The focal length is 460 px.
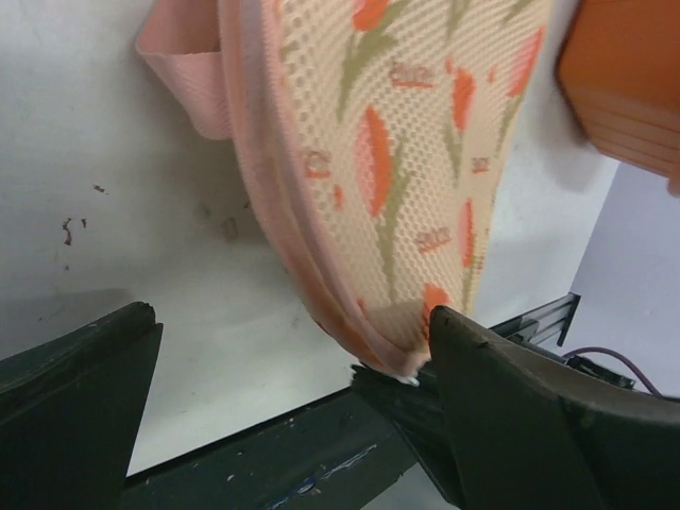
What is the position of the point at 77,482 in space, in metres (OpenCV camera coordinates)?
(-0.056, 0.049, 0.093)

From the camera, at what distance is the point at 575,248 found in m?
0.660

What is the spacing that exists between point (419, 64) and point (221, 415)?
0.573 feet

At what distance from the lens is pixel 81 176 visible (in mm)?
132

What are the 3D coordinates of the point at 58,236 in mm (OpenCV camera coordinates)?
(-85, -6, 132)

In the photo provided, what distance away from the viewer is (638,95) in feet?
1.102

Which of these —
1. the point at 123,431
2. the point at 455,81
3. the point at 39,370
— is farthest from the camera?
the point at 455,81

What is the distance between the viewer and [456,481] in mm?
188

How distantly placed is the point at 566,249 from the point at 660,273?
7.83 inches

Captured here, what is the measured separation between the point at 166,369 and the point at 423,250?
112mm

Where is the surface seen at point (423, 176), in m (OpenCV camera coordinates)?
(0.027, -0.025, 0.152)

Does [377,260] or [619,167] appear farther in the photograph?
[619,167]

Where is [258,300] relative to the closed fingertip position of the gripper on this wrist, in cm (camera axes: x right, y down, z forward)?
(-2.1, 0.2, 6.1)

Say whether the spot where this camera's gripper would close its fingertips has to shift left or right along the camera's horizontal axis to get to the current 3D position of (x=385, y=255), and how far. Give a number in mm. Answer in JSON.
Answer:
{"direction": "right", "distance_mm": 30}

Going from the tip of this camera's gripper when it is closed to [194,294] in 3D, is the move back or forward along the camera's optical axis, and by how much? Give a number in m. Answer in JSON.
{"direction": "forward", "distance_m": 0.031}

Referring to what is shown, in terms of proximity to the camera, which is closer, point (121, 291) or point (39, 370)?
point (39, 370)

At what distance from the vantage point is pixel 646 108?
340 millimetres

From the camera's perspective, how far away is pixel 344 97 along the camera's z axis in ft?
0.397

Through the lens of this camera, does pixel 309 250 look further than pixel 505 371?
Yes

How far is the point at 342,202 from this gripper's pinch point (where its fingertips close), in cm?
4.4

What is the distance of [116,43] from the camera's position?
127mm

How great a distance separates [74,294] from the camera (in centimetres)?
14.2

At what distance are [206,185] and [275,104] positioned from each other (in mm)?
73

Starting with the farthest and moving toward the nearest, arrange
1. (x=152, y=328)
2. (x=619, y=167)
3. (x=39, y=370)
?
(x=619, y=167) > (x=152, y=328) > (x=39, y=370)

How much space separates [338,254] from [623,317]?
2.508 feet

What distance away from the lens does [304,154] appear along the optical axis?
11.1cm

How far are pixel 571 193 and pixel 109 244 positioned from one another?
0.525 metres
